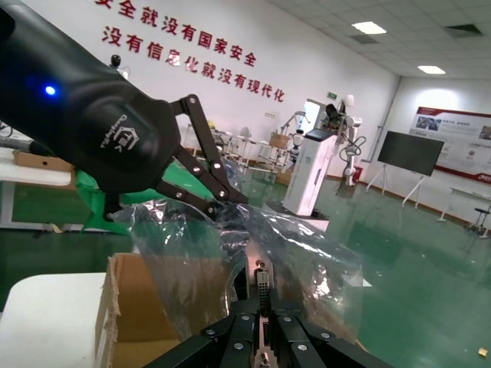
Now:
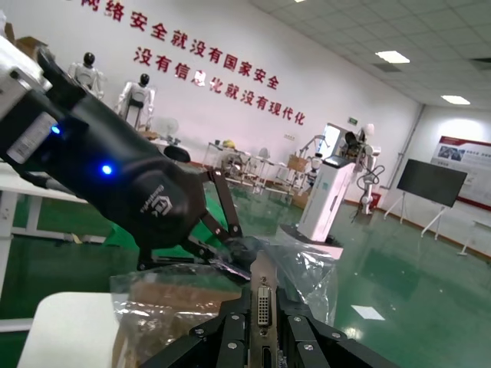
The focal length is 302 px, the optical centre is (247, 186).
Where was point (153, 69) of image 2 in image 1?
[123, 49]
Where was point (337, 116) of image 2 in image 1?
[316, 92]
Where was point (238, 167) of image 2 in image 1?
[219, 148]
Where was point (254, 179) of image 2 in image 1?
[236, 159]
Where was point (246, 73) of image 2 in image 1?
[222, 51]
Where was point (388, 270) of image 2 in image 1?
[372, 239]
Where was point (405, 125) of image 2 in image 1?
[383, 97]
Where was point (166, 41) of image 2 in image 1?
[135, 19]
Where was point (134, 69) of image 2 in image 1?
[104, 50]
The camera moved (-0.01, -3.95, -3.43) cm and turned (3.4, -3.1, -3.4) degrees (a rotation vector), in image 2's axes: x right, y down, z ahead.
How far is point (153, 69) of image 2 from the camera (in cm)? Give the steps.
Match in image 1: (123, 49)
Lens distortion: small
With the camera's turn undone = (123, 49) rotated by (-3.4, 3.1, 3.4) degrees = (152, 66)
Shift in y = 66 - 69 = -3 px, too small to triangulate
Estimated depth ≈ 533.2 cm
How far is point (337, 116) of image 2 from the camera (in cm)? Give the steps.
Match in image 1: (316, 92)
Lens distortion: small
With the camera's turn undone = (316, 92) rotated by (-3.4, 3.1, 3.4) degrees = (337, 115)
Shift in y = 115 - 116 = -1 px, too small to triangulate
Estimated depth ≈ 672.2 cm
